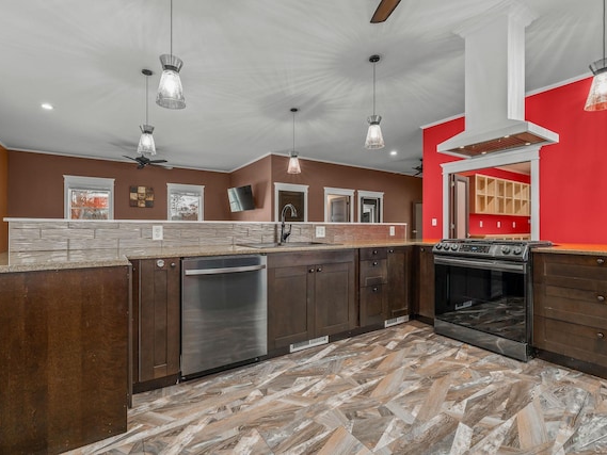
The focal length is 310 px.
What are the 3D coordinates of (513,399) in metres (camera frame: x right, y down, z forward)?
(1.31, 1.07, 1.92)

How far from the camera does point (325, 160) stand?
23.5ft

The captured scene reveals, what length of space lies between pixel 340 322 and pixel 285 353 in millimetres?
613

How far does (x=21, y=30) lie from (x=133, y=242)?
185cm

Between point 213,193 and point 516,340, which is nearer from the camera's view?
point 516,340

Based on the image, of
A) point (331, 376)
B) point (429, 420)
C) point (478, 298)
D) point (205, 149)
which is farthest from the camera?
point (205, 149)

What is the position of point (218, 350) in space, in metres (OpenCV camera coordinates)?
(-0.62, 0.89, 2.23)

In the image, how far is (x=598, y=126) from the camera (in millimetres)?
2917

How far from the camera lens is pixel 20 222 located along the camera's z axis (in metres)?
2.07

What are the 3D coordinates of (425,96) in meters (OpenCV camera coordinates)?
(1.40, -1.51, 3.55)

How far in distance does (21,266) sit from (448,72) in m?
3.59

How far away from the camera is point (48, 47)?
2588mm

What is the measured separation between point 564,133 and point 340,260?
103 inches

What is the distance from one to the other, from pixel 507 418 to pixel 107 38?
3839 mm

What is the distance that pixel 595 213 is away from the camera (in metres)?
2.94

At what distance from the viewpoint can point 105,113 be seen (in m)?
4.22

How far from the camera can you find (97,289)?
1.53 m

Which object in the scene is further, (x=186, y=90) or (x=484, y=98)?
(x=186, y=90)

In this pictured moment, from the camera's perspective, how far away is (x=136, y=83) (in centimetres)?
330

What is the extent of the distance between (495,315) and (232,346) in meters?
2.23

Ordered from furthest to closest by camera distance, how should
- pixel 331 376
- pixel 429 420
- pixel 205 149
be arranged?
1. pixel 205 149
2. pixel 331 376
3. pixel 429 420

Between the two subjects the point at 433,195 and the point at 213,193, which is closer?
the point at 433,195

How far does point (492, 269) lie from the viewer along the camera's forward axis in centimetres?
265
